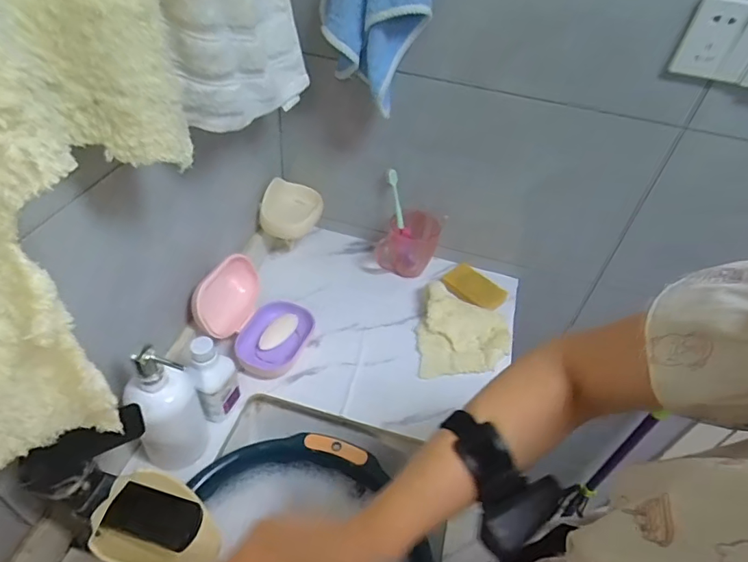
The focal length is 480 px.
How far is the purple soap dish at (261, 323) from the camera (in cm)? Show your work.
Edges: (293, 303), (251, 374)
Real span ~ 12.7 cm
Span in pixels = sqrt((293 - 251)**2 + (374 - 303)**2) = 82 px
Distance from the camera = focal length * real span / span in pixels = 480 * 12.7 / 82 = 74.3 cm
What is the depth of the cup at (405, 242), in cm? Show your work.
Edges: (427, 212), (391, 272)
Real span ~ 12.9 cm
Span in pixels = sqrt((427 - 391)**2 + (272 - 212)**2) = 70 px
Distance from the camera = focal length * real span / span in pixels = 480 * 12.9 / 70 = 88.5 cm
